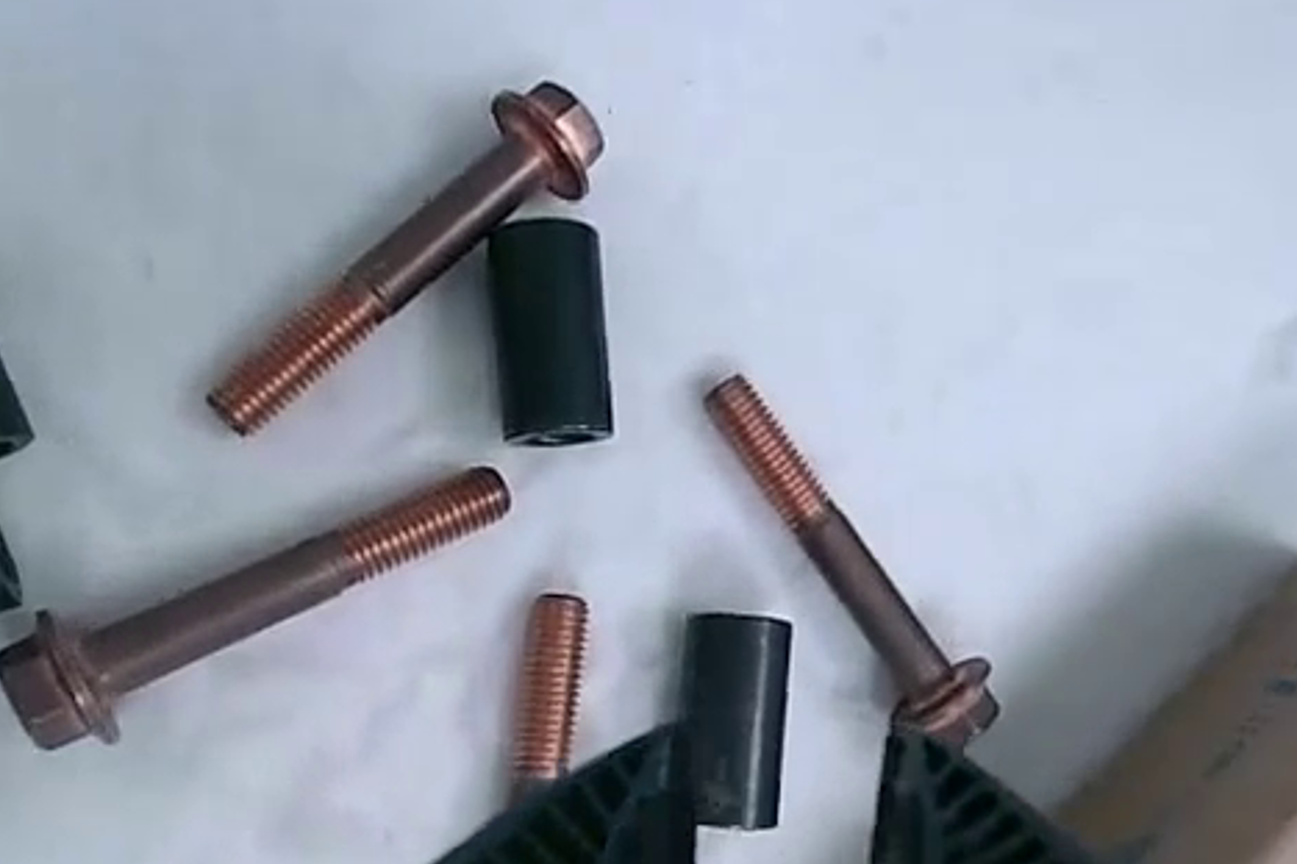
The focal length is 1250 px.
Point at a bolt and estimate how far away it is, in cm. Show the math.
Location: (848, 559)
Endpoints: (708, 415), (978, 733)
Span in pixels = sqrt((978 - 708)^2 + (733 - 415)^2) = 417 px
Actual span ≈ 7.2 cm
Distance from the camera = focal length * actual span / span in pixels = 1250 * 7.2 / 417 = 21.6 cm
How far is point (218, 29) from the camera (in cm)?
19.1
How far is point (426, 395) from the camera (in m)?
0.199
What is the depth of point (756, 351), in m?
0.221
